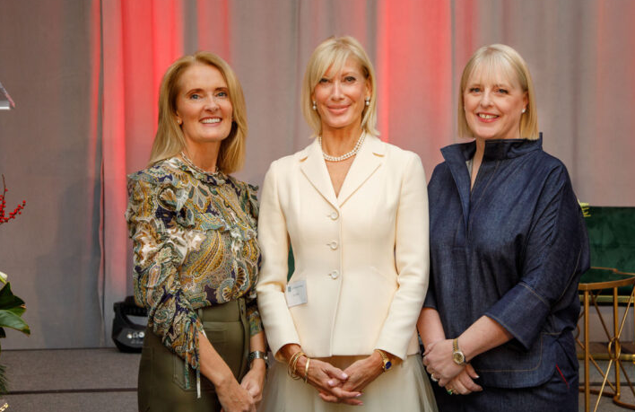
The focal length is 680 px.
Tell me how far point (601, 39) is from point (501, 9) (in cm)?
79

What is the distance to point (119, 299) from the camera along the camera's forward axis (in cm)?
504

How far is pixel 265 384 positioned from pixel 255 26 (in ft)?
11.7

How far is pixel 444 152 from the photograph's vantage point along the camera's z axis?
2.15m

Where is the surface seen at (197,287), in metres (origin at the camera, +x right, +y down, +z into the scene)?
(-0.33, 0.23, 1.88)

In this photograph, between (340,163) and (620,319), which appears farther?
(620,319)

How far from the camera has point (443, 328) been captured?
200cm

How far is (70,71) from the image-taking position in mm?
5105

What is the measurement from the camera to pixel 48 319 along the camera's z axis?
16.7 feet

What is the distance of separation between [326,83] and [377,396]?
942 millimetres

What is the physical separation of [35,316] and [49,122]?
1443 millimetres

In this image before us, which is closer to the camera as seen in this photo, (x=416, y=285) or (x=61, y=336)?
(x=416, y=285)

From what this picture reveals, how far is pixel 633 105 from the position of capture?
16.9 feet

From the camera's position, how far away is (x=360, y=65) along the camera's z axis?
81.4 inches

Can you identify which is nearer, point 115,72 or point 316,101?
point 316,101

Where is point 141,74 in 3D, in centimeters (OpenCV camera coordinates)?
(-132, -99, 512)

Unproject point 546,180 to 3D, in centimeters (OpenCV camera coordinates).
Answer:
(65, -7, 191)

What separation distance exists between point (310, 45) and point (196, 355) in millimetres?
3711

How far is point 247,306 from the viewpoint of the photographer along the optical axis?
208 centimetres

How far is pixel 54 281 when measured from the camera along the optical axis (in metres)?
5.10

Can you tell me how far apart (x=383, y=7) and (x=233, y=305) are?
370cm
